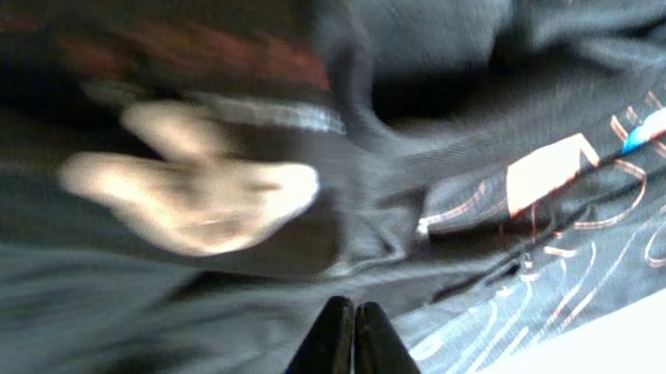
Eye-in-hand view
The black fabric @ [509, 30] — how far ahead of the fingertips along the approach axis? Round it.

Still 4 cm.

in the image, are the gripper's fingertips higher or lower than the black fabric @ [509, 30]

The gripper's fingertips are lower in the image.

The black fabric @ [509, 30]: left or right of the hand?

I'd say right.

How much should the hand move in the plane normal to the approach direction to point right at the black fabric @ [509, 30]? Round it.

It's 4 cm right and 5 cm up in the gripper's frame.

